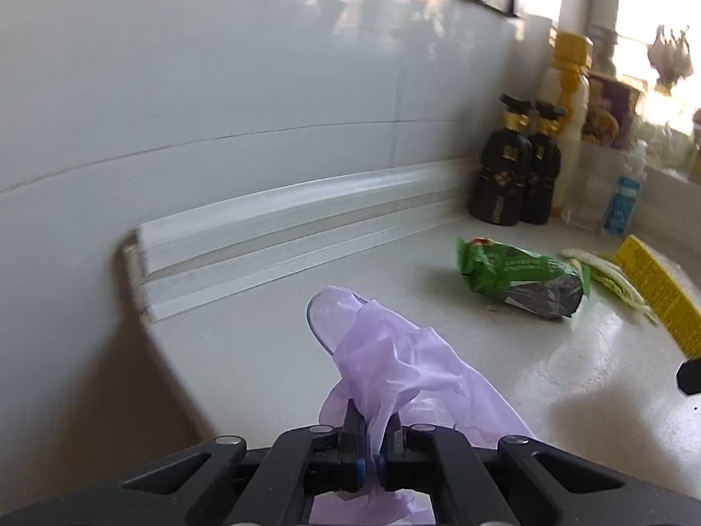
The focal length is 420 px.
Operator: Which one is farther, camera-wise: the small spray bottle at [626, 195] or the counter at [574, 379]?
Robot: My answer is the small spray bottle.
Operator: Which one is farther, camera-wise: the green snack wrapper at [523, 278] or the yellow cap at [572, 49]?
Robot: My answer is the yellow cap.
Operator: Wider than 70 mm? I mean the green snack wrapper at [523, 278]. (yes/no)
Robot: no
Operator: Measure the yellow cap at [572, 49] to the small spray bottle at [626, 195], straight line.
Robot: 7.6 in or so.
